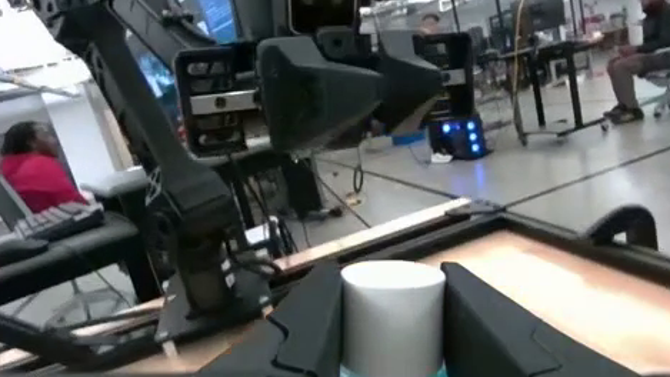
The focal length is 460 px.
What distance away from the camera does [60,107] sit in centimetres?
451.1

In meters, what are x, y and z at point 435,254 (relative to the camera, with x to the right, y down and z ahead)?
(0.122, 0.081, 0.563)

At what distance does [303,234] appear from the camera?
3799 mm

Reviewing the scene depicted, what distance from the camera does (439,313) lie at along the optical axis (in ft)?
0.300

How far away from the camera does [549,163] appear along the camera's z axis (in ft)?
13.264

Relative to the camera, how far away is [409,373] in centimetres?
8.8

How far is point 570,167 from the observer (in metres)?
3.789

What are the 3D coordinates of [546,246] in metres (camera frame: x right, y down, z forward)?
(0.234, 0.064, 0.505)

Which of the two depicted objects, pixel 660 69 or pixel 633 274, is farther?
pixel 660 69

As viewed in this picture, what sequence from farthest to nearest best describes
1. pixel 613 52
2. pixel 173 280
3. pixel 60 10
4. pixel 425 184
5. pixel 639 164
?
pixel 613 52, pixel 425 184, pixel 639 164, pixel 173 280, pixel 60 10

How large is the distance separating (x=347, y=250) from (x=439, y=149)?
196.50 inches

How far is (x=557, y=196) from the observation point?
3226mm

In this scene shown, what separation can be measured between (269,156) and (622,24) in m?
5.047

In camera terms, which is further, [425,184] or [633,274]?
[425,184]

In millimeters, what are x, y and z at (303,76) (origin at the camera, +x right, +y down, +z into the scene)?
(-16, -57, 238)

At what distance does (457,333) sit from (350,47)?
0.736 ft

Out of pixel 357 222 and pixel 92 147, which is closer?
pixel 357 222

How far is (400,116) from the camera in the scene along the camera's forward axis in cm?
24.7

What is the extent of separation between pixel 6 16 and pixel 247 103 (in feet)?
17.760

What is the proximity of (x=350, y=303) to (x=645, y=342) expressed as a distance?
12.65 inches

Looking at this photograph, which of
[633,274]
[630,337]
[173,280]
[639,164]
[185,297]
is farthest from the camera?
[639,164]

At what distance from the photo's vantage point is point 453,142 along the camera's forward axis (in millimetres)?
5177

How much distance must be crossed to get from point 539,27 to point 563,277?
492.4 cm
